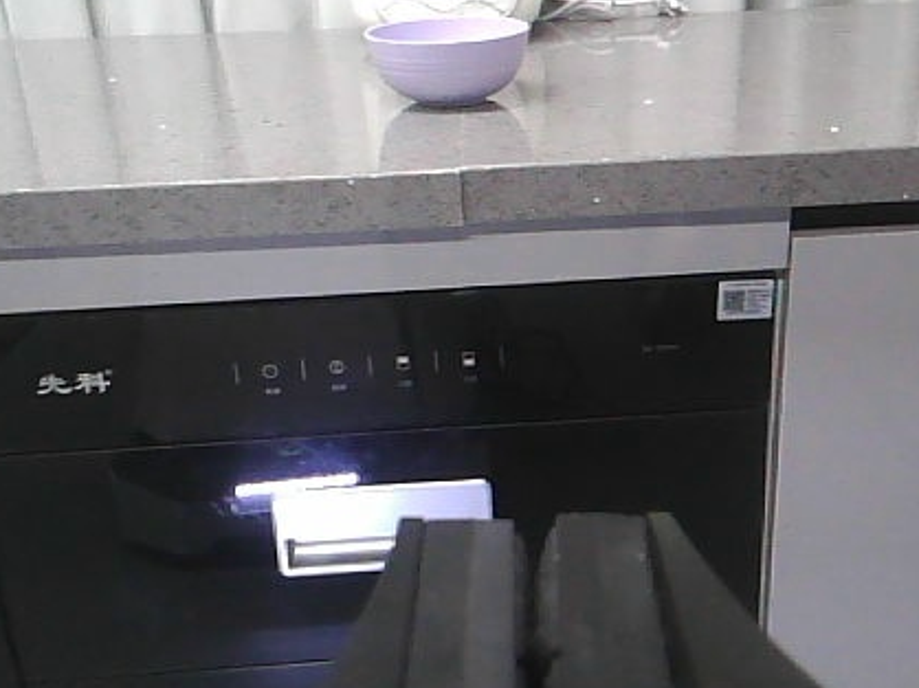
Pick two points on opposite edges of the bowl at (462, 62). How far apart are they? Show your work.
Actual size ≈ 11.4 cm
Edge pixels: (374, 62), (519, 62)
Apparent size = 519 - 374 = 145 px
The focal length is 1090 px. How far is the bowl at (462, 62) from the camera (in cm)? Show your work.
Depth = focal length × actual size / apparent size = 1090 × 11.4 / 145 = 85.7 cm
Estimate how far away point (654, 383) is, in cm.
80.0
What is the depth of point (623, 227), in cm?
74.7
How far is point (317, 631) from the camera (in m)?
0.87
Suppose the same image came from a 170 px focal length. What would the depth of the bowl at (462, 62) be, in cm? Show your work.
Depth = focal length × actual size / apparent size = 170 × 11.4 / 145 = 13.4 cm
